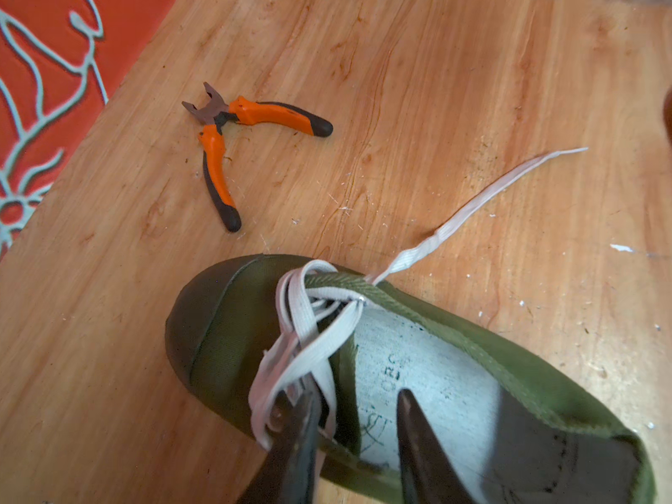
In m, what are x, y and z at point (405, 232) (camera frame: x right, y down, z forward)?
(0.054, -0.015, 0.213)

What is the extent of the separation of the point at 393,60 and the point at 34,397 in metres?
0.414

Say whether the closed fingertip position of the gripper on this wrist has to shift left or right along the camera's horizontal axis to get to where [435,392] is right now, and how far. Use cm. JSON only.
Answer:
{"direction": "right", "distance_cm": 5.1}

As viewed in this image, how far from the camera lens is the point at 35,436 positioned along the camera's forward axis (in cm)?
23.6

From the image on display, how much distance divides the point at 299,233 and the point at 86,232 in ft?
0.722

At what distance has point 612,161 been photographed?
190mm

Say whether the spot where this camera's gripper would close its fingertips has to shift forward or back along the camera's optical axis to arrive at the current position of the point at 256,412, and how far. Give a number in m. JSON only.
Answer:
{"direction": "forward", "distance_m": 0.018}

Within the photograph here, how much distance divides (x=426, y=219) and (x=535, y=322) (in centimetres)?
9.6

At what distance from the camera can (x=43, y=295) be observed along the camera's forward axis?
0.280m

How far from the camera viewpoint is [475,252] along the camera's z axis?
0.196 metres

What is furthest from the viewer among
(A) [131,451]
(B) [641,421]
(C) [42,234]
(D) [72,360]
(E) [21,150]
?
(E) [21,150]

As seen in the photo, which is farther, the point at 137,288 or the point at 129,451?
the point at 137,288

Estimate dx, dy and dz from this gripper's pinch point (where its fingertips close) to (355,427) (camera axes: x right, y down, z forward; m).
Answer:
(0.001, 0.016, 0.015)

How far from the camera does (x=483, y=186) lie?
0.209m

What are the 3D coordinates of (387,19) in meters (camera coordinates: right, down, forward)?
(0.055, -0.231, 0.289)

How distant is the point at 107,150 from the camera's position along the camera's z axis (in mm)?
326

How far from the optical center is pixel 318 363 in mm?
104

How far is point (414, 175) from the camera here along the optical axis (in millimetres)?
226

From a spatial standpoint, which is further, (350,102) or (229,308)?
(350,102)

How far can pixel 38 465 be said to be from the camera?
0.749 ft

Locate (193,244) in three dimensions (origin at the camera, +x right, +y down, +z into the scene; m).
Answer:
(-0.124, -0.007, 0.258)

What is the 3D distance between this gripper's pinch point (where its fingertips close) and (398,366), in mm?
82

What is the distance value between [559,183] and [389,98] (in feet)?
0.510

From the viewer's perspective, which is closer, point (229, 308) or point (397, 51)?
point (229, 308)

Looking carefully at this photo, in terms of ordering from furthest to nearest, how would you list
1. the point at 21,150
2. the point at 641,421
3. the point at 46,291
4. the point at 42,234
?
1. the point at 21,150
2. the point at 42,234
3. the point at 46,291
4. the point at 641,421

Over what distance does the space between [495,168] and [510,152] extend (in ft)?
0.059

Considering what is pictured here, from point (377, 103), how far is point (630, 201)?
20.6 cm
